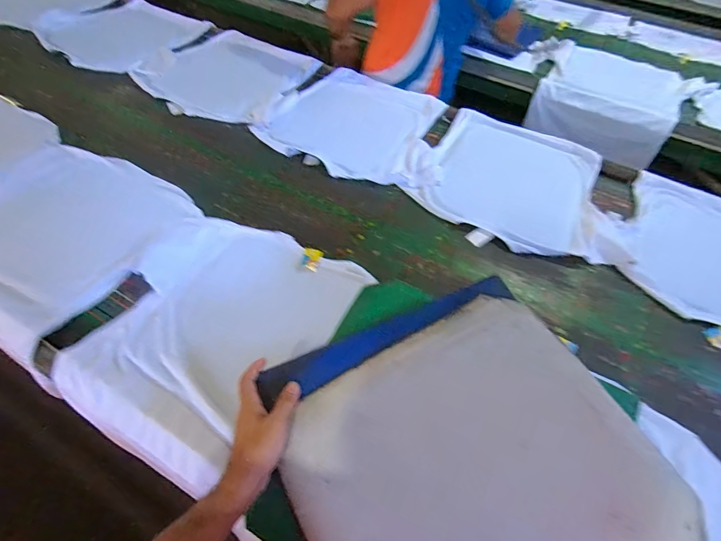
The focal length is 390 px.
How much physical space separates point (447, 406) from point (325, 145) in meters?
0.920

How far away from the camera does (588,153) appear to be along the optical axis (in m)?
1.184

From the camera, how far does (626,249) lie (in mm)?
994

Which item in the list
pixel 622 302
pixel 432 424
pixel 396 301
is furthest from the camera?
pixel 622 302

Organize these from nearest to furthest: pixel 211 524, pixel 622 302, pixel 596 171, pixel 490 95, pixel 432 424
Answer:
pixel 211 524 < pixel 432 424 < pixel 622 302 < pixel 596 171 < pixel 490 95

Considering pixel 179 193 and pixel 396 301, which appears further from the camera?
pixel 179 193

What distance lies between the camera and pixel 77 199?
3.386 ft

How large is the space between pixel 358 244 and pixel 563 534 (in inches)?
26.90

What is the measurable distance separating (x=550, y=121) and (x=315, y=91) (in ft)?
2.976

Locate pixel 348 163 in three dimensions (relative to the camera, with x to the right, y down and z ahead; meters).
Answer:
(-0.036, -0.317, 1.161)

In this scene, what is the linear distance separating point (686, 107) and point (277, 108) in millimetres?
1460

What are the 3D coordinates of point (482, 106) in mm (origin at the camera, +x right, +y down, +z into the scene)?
(498, -670, 1602)

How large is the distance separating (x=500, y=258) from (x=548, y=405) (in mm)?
541

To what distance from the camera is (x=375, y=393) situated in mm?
516

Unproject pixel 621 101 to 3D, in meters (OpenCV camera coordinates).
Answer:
(0.964, -0.625, 1.451)

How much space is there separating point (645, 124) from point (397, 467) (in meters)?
1.516

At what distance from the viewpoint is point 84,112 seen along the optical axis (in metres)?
1.173

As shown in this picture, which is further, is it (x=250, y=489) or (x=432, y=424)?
(x=432, y=424)

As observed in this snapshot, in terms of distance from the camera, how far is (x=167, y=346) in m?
0.750

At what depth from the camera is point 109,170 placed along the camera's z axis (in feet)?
3.523

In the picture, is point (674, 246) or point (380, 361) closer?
point (380, 361)

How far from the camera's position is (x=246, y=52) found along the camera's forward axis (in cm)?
149.2

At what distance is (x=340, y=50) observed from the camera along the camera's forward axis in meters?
1.699
